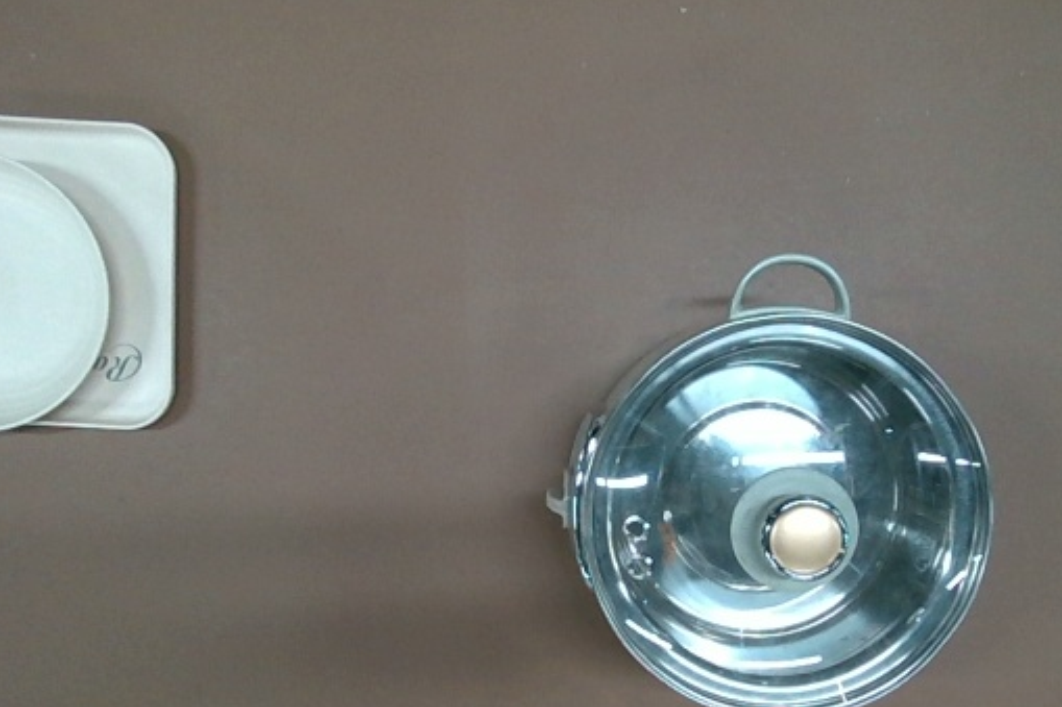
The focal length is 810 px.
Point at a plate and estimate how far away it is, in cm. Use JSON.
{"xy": [21, 263], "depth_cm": 58.9}
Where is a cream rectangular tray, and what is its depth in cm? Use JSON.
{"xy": [115, 169], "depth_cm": 58.5}
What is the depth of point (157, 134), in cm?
58.6
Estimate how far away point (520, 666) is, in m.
0.620
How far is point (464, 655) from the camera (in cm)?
62.0
